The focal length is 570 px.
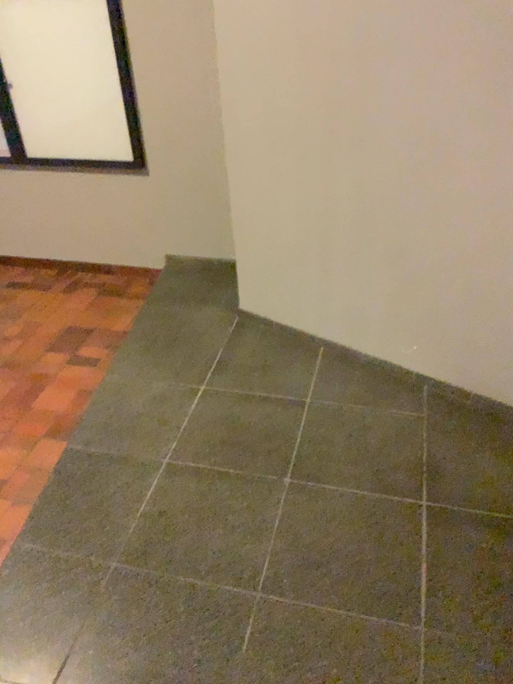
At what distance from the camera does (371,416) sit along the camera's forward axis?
9.29 ft

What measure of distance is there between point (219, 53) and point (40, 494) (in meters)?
2.25

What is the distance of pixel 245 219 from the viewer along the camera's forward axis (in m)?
3.23

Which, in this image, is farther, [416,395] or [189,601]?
[416,395]

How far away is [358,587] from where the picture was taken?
6.83 feet

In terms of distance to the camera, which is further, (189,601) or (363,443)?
(363,443)

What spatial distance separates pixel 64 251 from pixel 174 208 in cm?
110

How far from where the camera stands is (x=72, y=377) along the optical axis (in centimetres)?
346

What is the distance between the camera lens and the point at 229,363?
128 inches

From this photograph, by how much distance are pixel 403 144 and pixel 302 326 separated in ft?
4.11

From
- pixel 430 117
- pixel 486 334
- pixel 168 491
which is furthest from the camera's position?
pixel 486 334

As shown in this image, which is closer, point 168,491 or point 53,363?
point 168,491

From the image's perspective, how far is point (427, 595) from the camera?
2.05 metres

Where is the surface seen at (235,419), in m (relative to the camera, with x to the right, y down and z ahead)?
(-0.10, 0.43, 2.87)

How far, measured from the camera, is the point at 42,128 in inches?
158

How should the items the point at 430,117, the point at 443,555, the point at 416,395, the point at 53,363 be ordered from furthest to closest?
the point at 53,363
the point at 416,395
the point at 430,117
the point at 443,555

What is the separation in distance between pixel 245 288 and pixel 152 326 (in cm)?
64

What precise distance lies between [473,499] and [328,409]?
805 millimetres

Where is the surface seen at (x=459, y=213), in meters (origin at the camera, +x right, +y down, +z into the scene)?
(0.88, -0.52, 2.46)

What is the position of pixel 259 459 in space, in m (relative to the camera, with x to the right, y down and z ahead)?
(0.02, 0.58, 2.63)

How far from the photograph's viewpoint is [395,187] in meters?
2.59

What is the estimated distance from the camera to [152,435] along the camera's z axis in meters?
2.80

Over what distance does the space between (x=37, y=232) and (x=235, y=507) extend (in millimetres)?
3128
